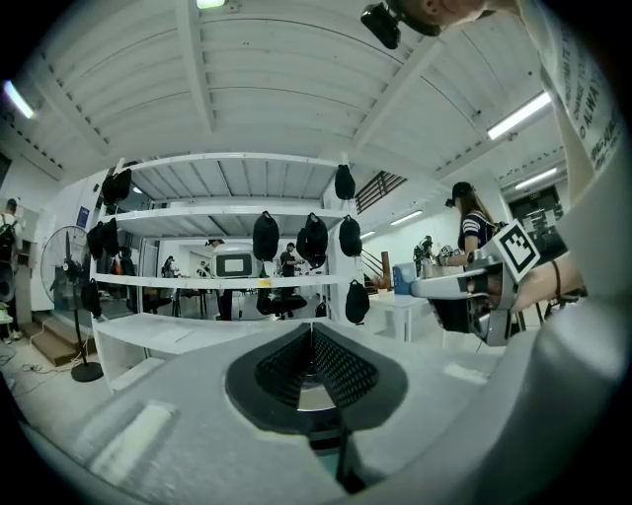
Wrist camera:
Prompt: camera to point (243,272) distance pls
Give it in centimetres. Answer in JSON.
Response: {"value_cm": 92.9}

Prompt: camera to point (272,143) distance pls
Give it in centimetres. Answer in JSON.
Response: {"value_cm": 161.5}

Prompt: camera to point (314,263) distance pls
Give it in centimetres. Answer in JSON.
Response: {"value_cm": 84.5}

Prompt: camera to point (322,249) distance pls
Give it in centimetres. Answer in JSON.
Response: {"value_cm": 85.1}

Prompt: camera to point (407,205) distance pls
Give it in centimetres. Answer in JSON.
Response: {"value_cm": 397.1}

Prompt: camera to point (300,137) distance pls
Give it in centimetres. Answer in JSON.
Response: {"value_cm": 168.1}

